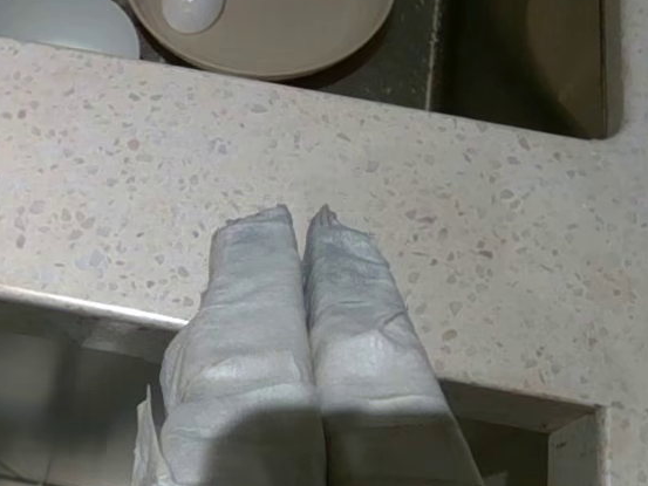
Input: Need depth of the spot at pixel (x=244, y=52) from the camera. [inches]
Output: approx. 22.1 inches
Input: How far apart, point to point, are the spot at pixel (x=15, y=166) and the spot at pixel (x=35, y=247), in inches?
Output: approx. 1.3 inches
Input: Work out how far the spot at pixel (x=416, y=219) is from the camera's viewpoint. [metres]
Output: approx. 0.278 metres
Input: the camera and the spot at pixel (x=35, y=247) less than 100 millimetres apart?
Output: no
